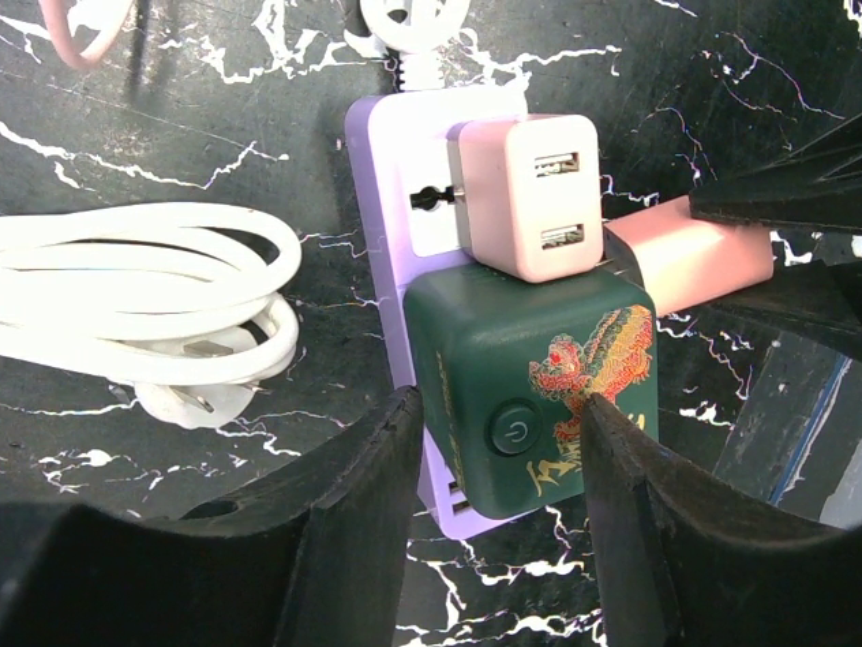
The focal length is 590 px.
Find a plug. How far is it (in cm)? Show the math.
Location: (527, 178)
Edges: (520, 117), (537, 281)
Span in the image = √((537 − 520)² + (281 − 117)²) = 165 px
True span ≈ 4.0 cm
Distance = focal length × true span / span in the image = 590 × 4.0 / 165 = 14.3 cm
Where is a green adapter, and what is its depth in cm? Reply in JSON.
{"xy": [523, 347], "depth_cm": 13.9}
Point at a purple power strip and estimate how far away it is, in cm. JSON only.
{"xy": [398, 126], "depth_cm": 16.5}
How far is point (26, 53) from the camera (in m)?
0.152
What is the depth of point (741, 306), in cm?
18.6
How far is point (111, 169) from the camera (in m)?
0.167
